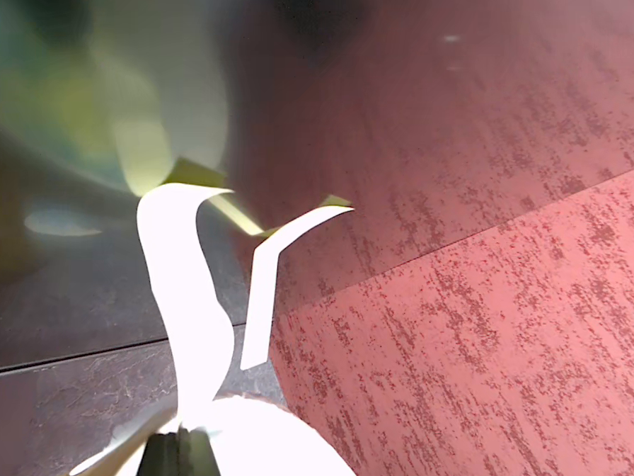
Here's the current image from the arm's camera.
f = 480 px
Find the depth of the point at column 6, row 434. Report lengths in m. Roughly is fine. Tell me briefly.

Approximately 0.38 meters.

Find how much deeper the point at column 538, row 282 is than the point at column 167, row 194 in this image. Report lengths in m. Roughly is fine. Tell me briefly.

0.65 meters more distance.

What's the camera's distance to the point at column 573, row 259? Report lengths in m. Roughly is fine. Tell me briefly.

It's roughly 0.74 meters from the lens.

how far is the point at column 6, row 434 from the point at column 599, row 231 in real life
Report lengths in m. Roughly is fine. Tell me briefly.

Looks like 0.72 meters.

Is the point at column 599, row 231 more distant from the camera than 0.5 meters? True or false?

true

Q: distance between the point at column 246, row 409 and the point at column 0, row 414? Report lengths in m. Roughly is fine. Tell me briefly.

Approximately 0.30 meters.

